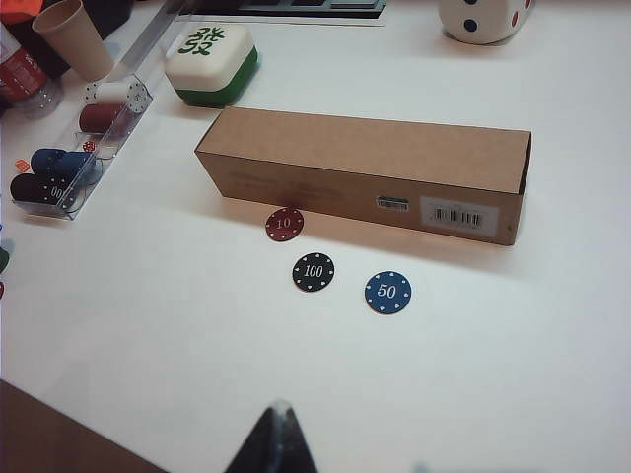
### distance from camera to the surface at (349, 231)?
41.7 cm

### depth of the surface at (465, 230)
37.4 cm

### How far is the surface at (174, 421) from where the picture was taken?
35.7 cm

